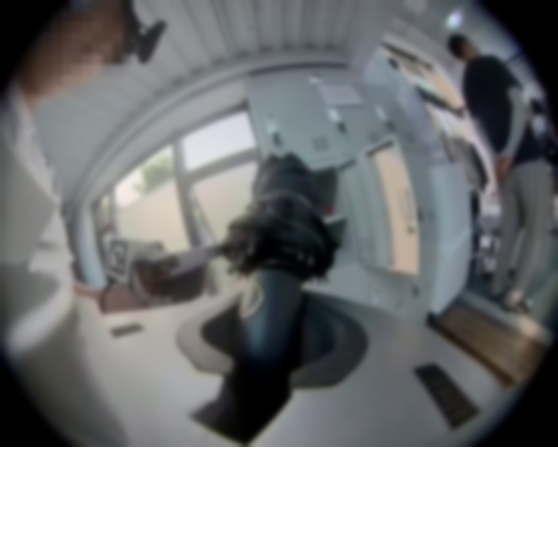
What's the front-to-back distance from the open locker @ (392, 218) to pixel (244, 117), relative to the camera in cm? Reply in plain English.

Compared with the open locker @ (392, 218), pixel (244, 117) is farther from the lens by 93.2 cm.

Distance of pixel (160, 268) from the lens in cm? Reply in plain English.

From where the picture was taken, pixel (160, 268) is about 15.0 cm away.

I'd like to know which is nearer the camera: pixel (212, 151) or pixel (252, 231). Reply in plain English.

When pixel (212, 151) and pixel (252, 231) are compared by distance to the camera, the closer is pixel (252, 231).

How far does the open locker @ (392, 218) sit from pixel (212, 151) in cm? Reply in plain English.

The actual distance between pixel (212, 151) and the open locker @ (392, 218) is close to 168.8 cm.

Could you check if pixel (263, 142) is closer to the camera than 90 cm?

yep

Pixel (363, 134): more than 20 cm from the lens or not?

yep

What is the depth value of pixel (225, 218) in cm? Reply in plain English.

Pixel (225, 218) sits 141.8 cm from the camera.

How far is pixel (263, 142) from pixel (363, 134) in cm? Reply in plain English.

Straight-line distance, pixel (263, 142) to pixel (363, 134): 48.7 cm.

